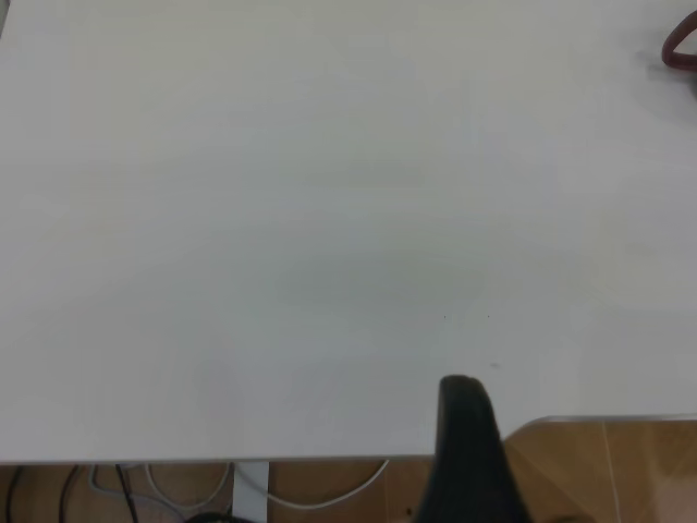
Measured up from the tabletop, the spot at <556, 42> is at 0 inches.
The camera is 18 inches above the tabletop.
